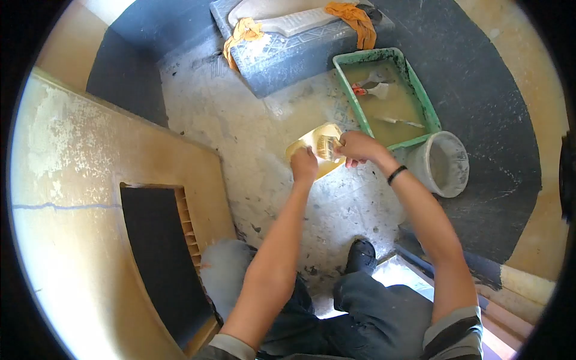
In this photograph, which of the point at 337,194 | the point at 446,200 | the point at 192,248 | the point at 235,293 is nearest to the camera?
the point at 235,293

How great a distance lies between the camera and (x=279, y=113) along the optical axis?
0.67 meters

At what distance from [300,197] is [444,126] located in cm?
57.6

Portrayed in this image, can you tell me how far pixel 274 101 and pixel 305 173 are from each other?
0.39 meters

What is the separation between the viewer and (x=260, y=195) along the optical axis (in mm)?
658

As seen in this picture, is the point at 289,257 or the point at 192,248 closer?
the point at 289,257

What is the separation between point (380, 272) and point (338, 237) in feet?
0.75

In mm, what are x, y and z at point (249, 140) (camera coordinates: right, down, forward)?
(-166, -138, 674)

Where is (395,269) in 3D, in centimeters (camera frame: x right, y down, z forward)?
(39.8, 35.8, 57.2)

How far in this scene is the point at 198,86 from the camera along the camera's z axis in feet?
2.31

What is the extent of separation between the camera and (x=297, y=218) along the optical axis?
35.4cm

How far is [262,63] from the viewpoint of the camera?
48.9 centimetres

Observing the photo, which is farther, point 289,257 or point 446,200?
point 446,200

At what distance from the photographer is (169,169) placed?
1.108ft

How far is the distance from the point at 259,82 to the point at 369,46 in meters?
0.44

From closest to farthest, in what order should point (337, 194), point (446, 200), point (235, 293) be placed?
1. point (235, 293)
2. point (446, 200)
3. point (337, 194)

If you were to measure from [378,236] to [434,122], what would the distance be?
0.48 metres

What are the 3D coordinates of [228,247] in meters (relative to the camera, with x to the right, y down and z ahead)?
(-0.112, 0.121, 0.288)

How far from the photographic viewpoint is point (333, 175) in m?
0.64

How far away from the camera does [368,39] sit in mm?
499

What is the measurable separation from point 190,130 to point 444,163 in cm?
105.0

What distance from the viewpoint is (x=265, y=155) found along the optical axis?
0.67 m

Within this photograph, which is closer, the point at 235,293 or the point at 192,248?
the point at 235,293
